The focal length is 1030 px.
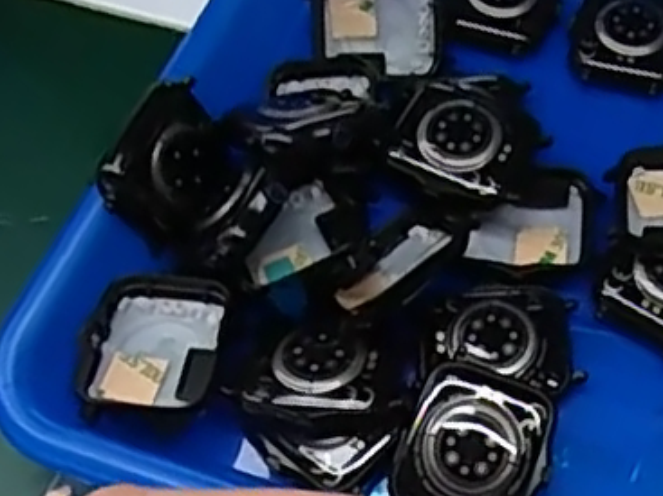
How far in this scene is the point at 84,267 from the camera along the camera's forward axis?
0.939ft

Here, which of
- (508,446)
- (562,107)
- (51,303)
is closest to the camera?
(508,446)

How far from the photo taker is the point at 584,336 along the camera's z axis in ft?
0.914

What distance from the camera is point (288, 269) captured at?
27.4 cm

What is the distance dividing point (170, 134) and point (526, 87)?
0.114 m

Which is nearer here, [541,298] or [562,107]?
[541,298]

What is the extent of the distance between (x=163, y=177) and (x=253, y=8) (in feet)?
0.243

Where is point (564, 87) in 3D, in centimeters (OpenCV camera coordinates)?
(7.5, -5.2, 32.7)

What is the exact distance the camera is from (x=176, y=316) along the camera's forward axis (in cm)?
28.9

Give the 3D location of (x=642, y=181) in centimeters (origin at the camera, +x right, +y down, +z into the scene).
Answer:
(9.1, -2.0, 29.5)

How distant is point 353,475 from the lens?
263mm

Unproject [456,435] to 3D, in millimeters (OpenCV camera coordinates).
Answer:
(31, 47, 256)

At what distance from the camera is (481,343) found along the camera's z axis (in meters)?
0.274

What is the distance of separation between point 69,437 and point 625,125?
0.189m

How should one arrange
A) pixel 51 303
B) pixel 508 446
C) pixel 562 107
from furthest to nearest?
pixel 562 107 > pixel 51 303 > pixel 508 446

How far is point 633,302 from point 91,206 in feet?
0.500

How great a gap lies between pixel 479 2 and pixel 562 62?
0.034 m

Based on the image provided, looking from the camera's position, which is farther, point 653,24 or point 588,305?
point 653,24

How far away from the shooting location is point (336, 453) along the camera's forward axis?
26.4cm

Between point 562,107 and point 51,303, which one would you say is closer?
point 51,303

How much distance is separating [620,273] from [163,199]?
0.131 metres

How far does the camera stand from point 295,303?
0.278 m

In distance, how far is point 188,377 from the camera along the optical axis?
0.275 metres
